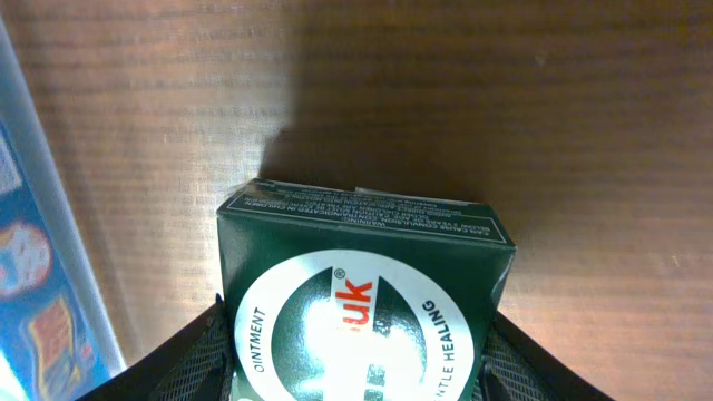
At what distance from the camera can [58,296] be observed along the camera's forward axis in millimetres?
107

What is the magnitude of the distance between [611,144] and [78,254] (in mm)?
156

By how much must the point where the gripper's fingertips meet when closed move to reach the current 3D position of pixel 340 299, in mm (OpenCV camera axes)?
(-3, -14, -18)

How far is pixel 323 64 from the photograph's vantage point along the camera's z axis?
8.7 centimetres

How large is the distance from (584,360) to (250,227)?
11.2 centimetres

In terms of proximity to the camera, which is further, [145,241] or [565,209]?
[145,241]

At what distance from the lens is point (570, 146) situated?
8.8cm

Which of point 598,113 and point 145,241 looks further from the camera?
point 145,241

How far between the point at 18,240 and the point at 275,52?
0.274 feet

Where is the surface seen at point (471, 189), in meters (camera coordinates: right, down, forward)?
(0.031, -0.002, 0.095)

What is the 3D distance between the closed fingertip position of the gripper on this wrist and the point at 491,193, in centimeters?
5.2

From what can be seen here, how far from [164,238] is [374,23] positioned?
0.09 meters

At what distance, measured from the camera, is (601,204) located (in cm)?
9.3

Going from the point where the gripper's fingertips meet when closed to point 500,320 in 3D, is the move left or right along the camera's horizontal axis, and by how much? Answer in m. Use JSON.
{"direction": "right", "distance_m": 0.033}

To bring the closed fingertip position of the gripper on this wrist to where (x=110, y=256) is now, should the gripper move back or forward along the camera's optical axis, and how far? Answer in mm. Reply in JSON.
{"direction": "forward", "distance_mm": 24}

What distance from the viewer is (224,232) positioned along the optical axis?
7.5 centimetres

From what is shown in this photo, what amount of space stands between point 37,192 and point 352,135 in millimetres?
89

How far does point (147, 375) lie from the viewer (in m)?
0.06

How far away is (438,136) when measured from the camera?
0.298 ft

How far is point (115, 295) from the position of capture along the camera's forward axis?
126 mm

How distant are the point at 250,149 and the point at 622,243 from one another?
0.340ft

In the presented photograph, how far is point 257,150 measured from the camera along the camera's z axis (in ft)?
0.32

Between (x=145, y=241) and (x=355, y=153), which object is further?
(x=145, y=241)

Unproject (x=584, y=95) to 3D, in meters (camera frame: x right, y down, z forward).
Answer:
(0.053, -0.024, 0.083)

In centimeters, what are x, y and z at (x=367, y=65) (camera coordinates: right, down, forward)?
(0.3, -3.2, 8.6)
